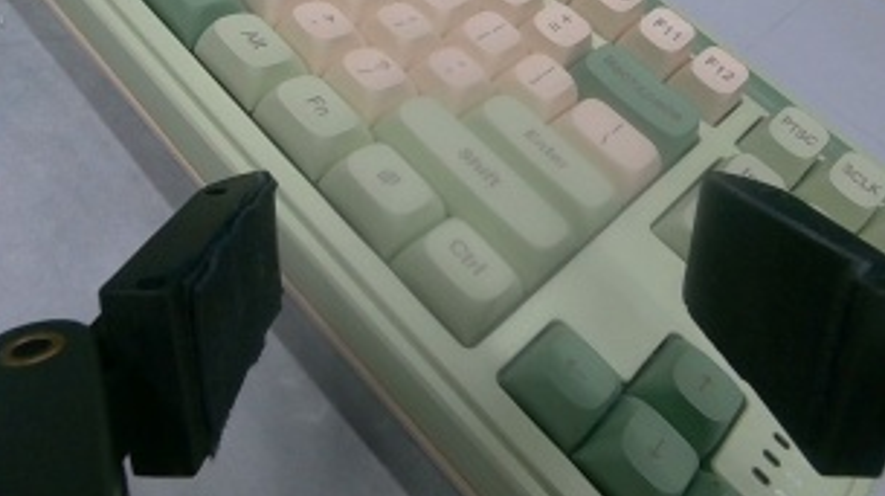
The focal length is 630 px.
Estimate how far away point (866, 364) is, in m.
0.07
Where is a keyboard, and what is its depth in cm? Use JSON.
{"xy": [378, 42], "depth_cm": 15.9}
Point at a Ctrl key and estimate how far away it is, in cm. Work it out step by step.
Pixel: (454, 271)
Opposite edges: (425, 239), (497, 318)
Size in the image = sqrt((497 - 425)^2 + (318 - 239)^2) = 107 px
Real size ≈ 2.1 cm
Distance = focal length * real size / size in the image = 630 * 2.1 / 107 = 12.4 cm
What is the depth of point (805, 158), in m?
0.16
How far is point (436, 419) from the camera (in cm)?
11.7
